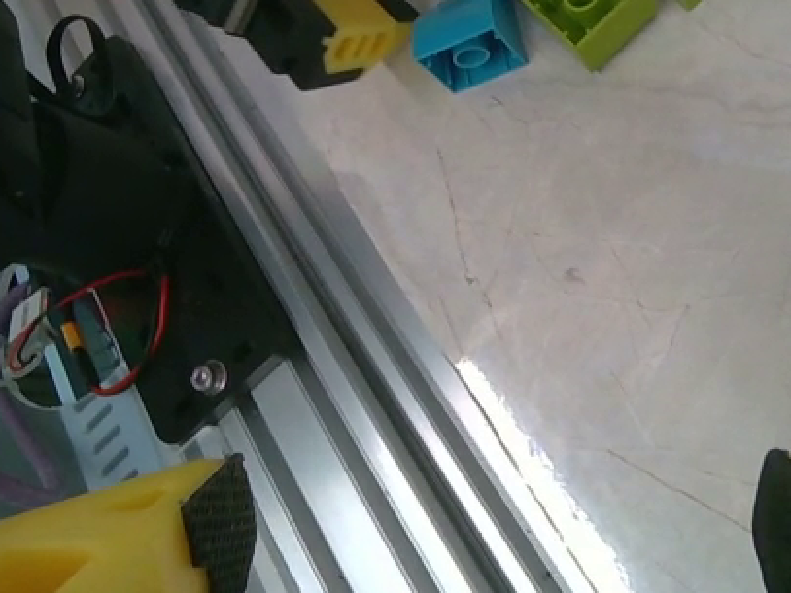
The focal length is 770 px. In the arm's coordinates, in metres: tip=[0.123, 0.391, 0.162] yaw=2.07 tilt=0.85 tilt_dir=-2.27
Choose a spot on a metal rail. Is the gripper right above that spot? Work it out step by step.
Metal rail: at (366, 403)
Spot straight below the gripper: (696, 473)
Offset right in the picture: about -0.115 m
Offset up in the picture: about 0.024 m
Picture right, in the arm's axes = (cos(yaw), sin(yaw)) = (cos(2.07), sin(2.07)) = (-0.479, 0.878)
Picture up, in the arm's axes = (-sin(yaw), cos(yaw)) = (-0.878, -0.479)
Move = offset right * picture right + offset up * picture up = -0.115 * (-0.479, 0.878) + 0.024 * (-0.878, -0.479) = (0.034, -0.112) m
Goal = tip + move = (0.123, 0.391) + (0.034, -0.112) = (0.157, 0.279) m
Length of the move = sqrt(0.034^2 + (-0.112)^2) = 0.117 m
Lined up (within 0.02 m)? 0.117 >= 0.02, so no
